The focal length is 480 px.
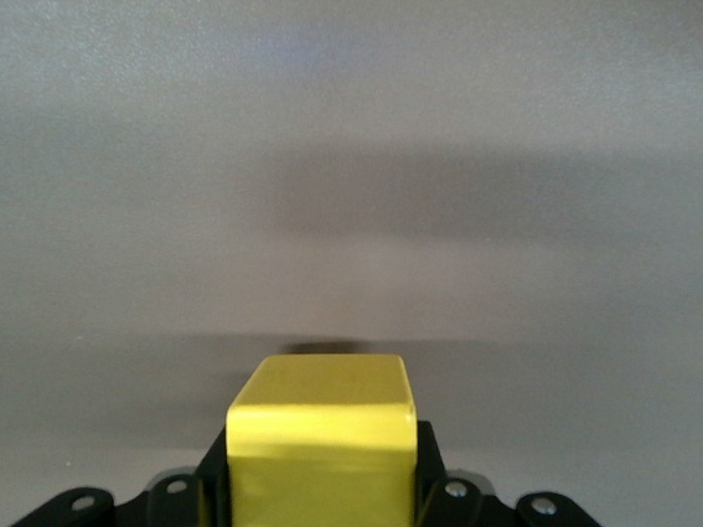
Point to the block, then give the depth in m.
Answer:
(324, 463), 0.130 m

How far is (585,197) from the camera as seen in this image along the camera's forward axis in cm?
17.1

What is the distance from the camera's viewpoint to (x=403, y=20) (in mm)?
152

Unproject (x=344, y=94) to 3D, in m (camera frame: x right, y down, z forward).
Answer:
(-0.002, -0.055, 0.158)

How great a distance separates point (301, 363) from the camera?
0.167 meters

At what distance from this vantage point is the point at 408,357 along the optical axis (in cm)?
18.8

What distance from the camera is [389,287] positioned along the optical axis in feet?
0.587

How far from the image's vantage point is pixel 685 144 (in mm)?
167

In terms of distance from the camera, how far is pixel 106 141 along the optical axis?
0.160 meters

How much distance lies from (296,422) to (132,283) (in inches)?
3.41

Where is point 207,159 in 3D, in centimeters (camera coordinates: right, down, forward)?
(-4.8, -3.5, 16.3)

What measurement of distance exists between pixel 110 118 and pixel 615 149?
17.2cm

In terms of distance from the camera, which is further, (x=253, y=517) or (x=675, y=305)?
(x=675, y=305)

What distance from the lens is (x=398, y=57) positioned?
0.155 m

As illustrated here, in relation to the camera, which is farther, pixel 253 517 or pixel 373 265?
pixel 373 265

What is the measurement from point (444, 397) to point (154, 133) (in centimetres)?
14.6

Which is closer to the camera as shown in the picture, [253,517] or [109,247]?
[253,517]

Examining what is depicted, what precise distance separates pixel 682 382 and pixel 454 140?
0.143 meters
